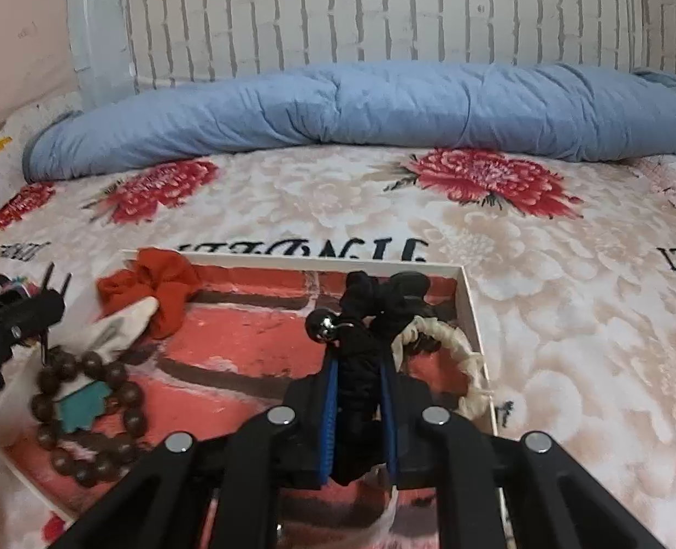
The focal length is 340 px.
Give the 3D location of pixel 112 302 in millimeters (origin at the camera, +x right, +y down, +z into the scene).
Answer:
(-189, 25, 236)

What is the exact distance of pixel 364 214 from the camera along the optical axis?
0.374m

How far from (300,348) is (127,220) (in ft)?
1.250

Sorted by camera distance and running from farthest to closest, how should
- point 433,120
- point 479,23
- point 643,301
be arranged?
point 479,23 → point 433,120 → point 643,301

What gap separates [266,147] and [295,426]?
0.628 metres

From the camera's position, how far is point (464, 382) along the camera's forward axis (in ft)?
0.655

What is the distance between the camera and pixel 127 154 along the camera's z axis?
62.6cm

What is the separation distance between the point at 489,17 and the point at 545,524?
44.09 inches

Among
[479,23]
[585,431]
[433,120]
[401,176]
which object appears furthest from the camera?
[479,23]

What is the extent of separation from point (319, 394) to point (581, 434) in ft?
0.575

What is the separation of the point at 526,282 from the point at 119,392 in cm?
32.6

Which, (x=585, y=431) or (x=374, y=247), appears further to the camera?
(x=374, y=247)

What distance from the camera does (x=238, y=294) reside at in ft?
0.932

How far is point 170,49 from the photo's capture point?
851 mm

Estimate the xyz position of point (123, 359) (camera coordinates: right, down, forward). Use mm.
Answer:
(-173, 69, 225)

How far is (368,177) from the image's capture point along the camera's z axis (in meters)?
0.471

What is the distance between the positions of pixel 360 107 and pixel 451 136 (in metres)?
0.172

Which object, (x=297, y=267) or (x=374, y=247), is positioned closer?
(x=297, y=267)

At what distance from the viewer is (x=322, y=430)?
0.253ft

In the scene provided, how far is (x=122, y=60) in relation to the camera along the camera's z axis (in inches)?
33.66

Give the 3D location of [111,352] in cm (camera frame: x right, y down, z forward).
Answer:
(-16.6, 5.8, 20.2)

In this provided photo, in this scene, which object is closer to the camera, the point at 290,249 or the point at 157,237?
the point at 290,249

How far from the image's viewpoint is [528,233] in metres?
0.318
